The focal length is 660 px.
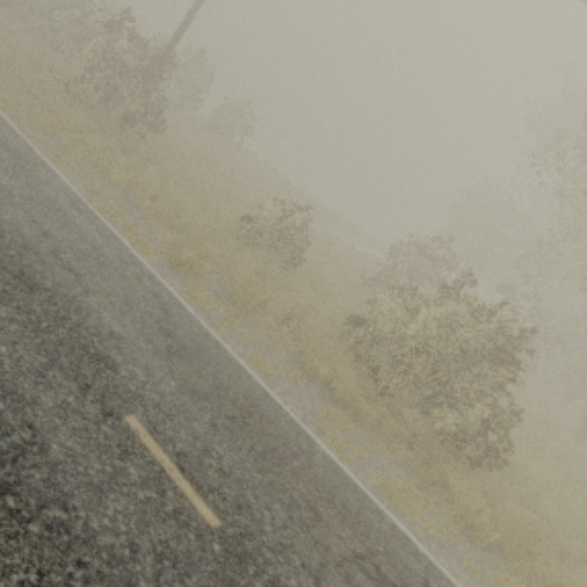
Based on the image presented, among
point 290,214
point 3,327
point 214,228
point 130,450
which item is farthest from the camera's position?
point 290,214

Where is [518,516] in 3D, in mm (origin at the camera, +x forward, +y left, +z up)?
(12293, -4355, -4279)

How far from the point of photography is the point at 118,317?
10.1 m

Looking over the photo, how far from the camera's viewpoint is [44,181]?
45.0 feet

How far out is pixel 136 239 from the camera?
14.2 meters

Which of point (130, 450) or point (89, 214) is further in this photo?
point (89, 214)

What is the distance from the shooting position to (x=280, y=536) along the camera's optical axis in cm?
759

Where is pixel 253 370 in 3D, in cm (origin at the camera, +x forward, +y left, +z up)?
(1196, 67, -139)

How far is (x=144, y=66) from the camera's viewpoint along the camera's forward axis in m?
22.6

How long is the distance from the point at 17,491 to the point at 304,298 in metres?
11.6

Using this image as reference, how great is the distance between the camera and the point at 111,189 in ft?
55.2

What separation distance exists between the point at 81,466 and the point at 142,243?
8.12 meters

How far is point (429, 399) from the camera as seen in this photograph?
13.6m

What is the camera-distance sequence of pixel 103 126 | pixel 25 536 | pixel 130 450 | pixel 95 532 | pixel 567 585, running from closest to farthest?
pixel 25 536 → pixel 95 532 → pixel 130 450 → pixel 567 585 → pixel 103 126

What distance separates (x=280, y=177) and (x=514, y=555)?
2868 centimetres

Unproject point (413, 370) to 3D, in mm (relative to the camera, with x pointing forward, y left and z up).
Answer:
(14203, -2678, -1683)

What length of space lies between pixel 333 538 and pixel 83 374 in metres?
3.69

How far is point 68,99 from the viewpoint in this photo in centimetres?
2131

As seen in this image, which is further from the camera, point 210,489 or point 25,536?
point 210,489

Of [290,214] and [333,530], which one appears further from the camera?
[290,214]

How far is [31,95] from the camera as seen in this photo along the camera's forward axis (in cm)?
2056

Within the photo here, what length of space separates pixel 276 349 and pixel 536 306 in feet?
48.3
